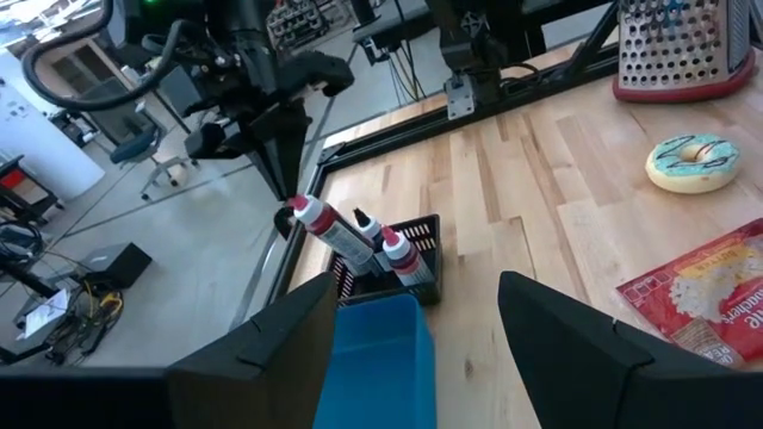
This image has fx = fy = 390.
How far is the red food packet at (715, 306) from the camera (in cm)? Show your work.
Real size ≈ 10.7 cm
Edges: (689, 252), (743, 364)
Size in pixels = √((743 − 689)² + (364 − 252)²) = 124 px
Depth = focal length × real size ÷ size in pixels = 390 × 10.7 ÷ 124 = 33.7 cm
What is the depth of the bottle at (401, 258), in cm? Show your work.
Real size ≈ 3.3 cm
Edges: (391, 265), (416, 249)
Size in pixels = √((416 − 391)² + (265 − 249)²) = 30 px
Depth = focal length × real size ÷ size in pixels = 390 × 3.3 ÷ 30 = 42.9 cm
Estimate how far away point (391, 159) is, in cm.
76.4
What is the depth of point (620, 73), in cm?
55.5
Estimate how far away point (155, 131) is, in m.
3.91
